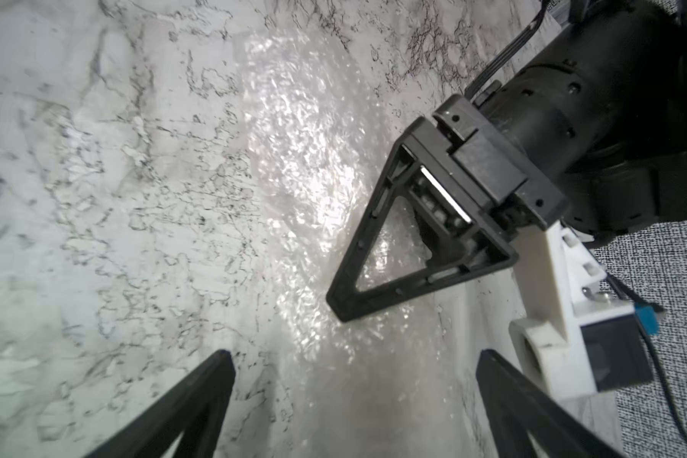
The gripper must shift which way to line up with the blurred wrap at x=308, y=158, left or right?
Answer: Left.
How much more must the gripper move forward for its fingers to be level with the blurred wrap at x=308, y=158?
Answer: 13.0cm.
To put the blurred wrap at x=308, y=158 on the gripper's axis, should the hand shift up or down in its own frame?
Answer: Up.
